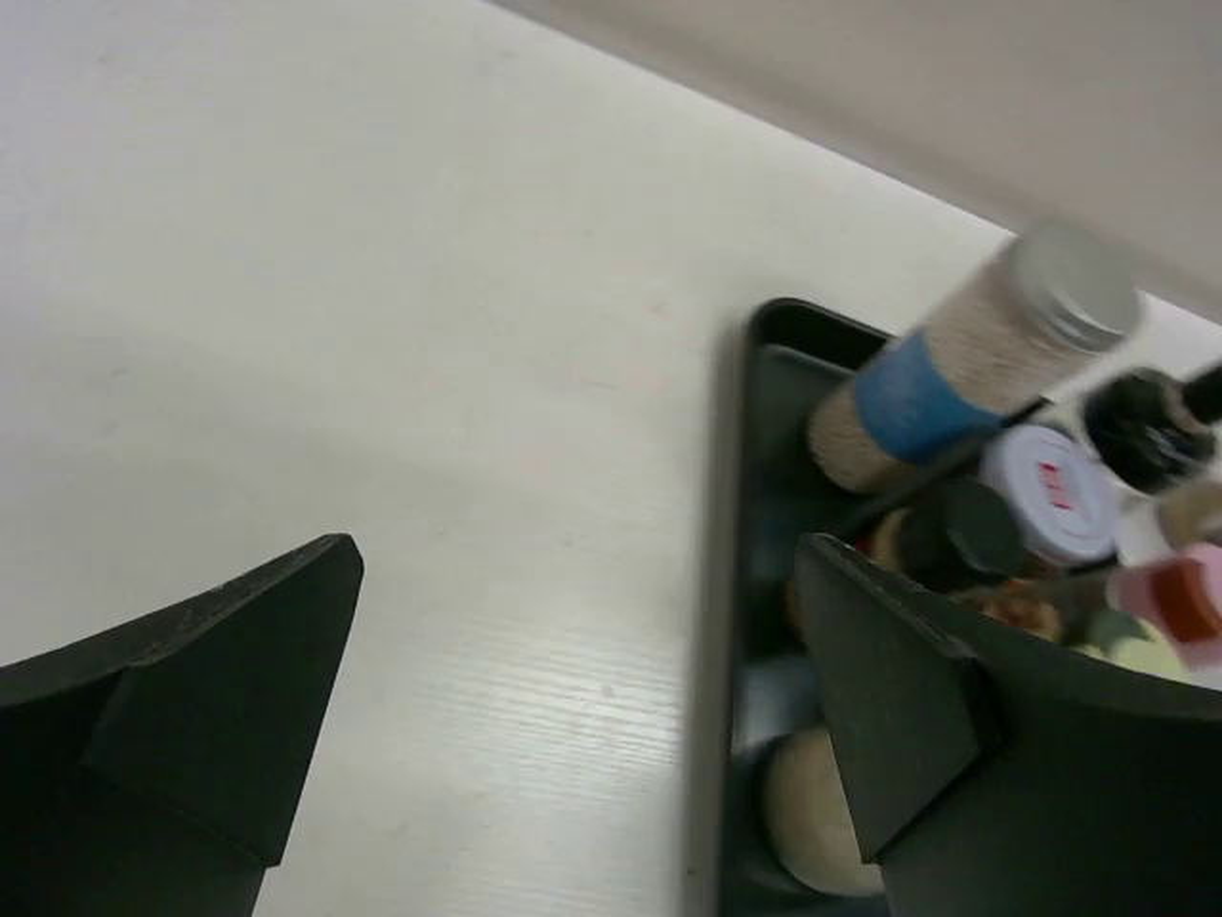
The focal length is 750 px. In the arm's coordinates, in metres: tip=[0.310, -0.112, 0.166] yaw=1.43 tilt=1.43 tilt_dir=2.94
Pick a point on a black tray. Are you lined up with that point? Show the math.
Black tray: pixel (804, 348)
Where the gripper would land, going straight down: (429, 714)
Gap right in the picture ≈ 0.188 m
Gap up in the picture ≈ 0.217 m
Picture right, in the arm's axes = (cos(yaw), sin(yaw)) = (cos(1.43), sin(1.43)) = (0.140, 0.990)
Picture up, in the arm's axes = (-sin(yaw), cos(yaw)) = (-0.990, 0.140)
Move = gap right * picture right + gap up * picture up = 0.188 * (0.140, 0.990) + 0.217 * (-0.990, 0.140) = (-0.189, 0.217) m
Target = tip + move = (0.310, -0.112) + (-0.189, 0.217) = (0.121, 0.105) m
Length of the move = sqrt((-0.189)^2 + 0.217^2) = 0.288 m
Lined up (within 0.02 m)? 0.288 >= 0.02, so no
